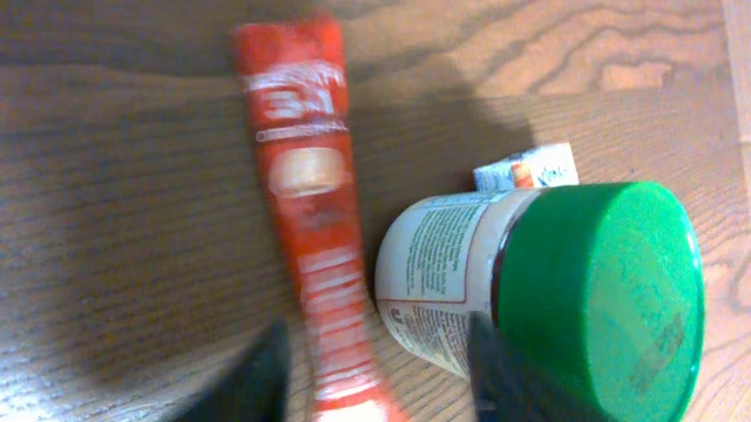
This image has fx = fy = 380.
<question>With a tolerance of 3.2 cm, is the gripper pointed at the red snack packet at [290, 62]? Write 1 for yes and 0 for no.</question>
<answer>0</answer>
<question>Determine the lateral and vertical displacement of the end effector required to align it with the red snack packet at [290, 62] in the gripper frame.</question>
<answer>2.8 cm left and 6.3 cm up</answer>
